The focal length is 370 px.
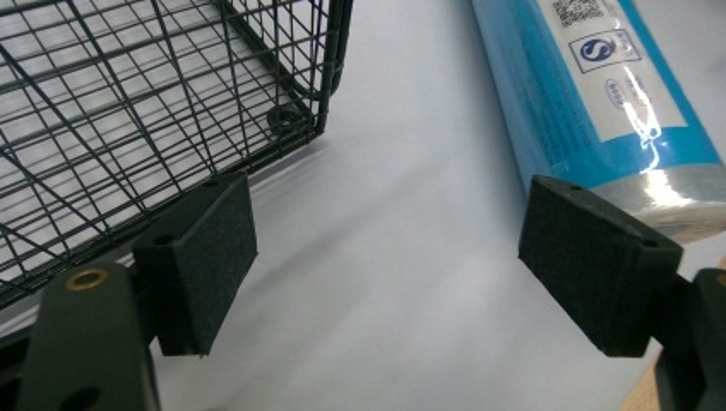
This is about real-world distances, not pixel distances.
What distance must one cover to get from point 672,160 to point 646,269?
0.228ft

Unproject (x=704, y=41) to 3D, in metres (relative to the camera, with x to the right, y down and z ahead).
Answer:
(0.224, -0.108, 0.243)

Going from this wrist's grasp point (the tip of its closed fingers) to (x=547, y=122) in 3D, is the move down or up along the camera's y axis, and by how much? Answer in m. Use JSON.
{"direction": "up", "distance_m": 0.027}

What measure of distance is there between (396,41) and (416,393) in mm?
165

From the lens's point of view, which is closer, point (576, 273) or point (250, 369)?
point (576, 273)

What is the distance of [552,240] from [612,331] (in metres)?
0.024

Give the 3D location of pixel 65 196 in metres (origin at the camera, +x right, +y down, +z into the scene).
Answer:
(-0.107, -0.003, 0.132)

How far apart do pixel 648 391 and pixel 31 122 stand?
0.839ft

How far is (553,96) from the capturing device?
137 millimetres

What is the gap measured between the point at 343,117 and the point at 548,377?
0.133 m

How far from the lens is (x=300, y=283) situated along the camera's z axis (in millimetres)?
135

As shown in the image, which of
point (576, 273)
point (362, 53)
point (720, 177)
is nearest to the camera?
point (576, 273)

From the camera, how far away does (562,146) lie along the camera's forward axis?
0.431ft

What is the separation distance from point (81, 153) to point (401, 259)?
0.422 ft

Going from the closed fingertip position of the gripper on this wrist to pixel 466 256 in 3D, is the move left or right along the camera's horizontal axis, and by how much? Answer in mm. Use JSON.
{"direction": "right", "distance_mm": 37}

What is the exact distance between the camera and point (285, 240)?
140 millimetres

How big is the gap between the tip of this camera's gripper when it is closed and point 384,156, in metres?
0.059

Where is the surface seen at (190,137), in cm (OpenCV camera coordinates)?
(-6.6, -2.6, 14.1)

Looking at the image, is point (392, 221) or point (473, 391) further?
point (392, 221)

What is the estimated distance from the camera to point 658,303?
0.228ft

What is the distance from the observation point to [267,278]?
0.133 m

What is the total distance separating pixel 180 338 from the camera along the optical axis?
7.2 centimetres

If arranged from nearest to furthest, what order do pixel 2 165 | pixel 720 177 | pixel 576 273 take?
pixel 576 273 < pixel 720 177 < pixel 2 165

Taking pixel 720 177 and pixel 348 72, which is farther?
pixel 348 72

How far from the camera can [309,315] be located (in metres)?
0.131

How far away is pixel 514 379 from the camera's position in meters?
0.134

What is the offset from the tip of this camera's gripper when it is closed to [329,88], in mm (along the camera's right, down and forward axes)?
(-17, -38, 26)
